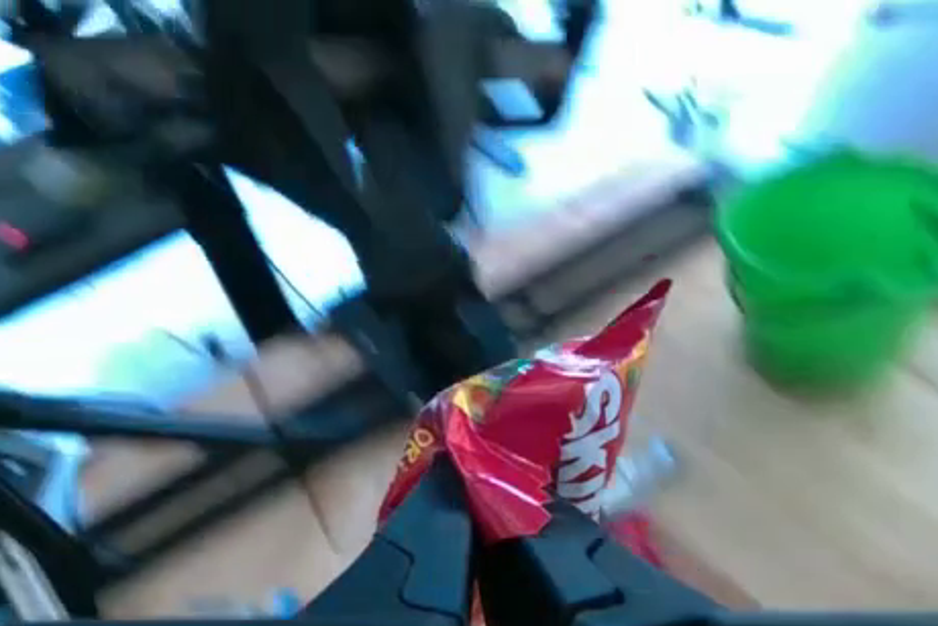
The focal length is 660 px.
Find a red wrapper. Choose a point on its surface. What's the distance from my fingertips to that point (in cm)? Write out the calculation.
Where the fingertips would meet: at (480, 479), depth ≈ 10.9 cm
Red wrapper: at (529, 421), depth ≈ 9.6 cm
Ahead = object depth - fingertip depth = 9.6 - 10.9 = -1.3 cm
Right of the fingertips ≈ 0.6 cm
Down from the fingertips ≈ -1.1 cm
Total distance = √(ahead² + right² + down²) = √((-1.3)² + 0.6² + (-1.1)²) = 1.8 cm
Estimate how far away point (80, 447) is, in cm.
67.5
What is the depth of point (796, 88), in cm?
244.0
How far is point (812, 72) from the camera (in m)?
2.489
